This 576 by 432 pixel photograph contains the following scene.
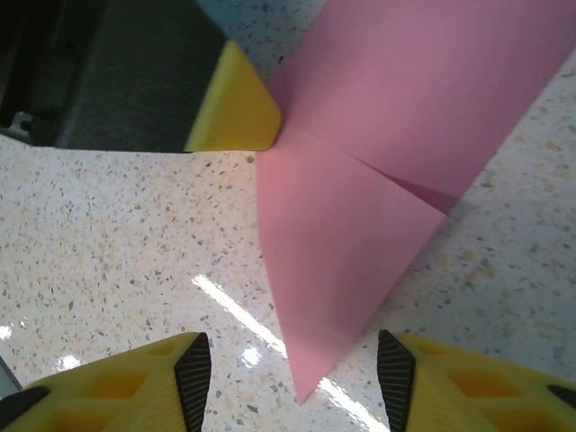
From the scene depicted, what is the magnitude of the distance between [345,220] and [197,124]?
2.73 inches

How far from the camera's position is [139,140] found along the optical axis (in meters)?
0.102

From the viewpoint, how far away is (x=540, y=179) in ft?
0.391

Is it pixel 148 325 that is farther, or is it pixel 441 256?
pixel 148 325

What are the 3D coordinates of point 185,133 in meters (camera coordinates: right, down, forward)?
(-0.031, -0.026, 0.106)

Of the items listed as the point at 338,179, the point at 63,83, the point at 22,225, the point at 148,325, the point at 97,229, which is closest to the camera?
the point at 63,83

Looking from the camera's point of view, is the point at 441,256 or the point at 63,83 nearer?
the point at 63,83

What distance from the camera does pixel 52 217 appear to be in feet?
0.705

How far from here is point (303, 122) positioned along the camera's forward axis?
155 millimetres

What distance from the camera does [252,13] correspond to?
0.171 metres

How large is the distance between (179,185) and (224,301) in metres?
0.063

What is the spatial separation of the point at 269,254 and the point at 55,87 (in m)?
0.096

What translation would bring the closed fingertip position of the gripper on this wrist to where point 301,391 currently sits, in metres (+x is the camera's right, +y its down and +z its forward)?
(0.004, 0.036, 0.052)

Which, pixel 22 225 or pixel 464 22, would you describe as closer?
pixel 464 22

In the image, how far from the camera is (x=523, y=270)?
0.119 m

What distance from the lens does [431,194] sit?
0.132 metres

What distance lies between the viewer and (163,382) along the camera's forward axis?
6.5cm

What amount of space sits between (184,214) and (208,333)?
0.059m

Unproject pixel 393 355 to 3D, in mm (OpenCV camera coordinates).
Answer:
(24, 32, 81)

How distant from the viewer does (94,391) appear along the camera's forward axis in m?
0.066

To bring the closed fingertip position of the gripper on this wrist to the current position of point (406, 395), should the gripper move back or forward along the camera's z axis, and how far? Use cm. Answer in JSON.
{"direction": "back", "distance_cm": 2.0}

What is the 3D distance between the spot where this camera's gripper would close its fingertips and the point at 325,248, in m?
0.059

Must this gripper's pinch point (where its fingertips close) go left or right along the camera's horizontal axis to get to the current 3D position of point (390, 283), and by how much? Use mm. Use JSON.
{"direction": "right", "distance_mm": 37}

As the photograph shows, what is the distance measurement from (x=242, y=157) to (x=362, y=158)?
2.22 inches

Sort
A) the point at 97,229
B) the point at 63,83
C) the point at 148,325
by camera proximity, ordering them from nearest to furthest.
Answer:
the point at 63,83, the point at 148,325, the point at 97,229

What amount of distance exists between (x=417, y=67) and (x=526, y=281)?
8.9 centimetres

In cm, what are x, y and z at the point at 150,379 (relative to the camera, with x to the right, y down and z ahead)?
(-2.6, 3.0, 6.7)
